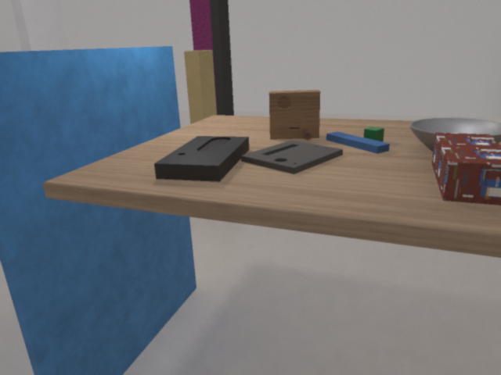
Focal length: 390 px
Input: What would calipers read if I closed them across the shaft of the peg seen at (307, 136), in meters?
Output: 0.016
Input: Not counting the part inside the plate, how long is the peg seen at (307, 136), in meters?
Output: 0.049
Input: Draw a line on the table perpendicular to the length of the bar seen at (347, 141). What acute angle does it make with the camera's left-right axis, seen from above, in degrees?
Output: 30
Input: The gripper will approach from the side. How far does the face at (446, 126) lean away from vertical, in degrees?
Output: 38
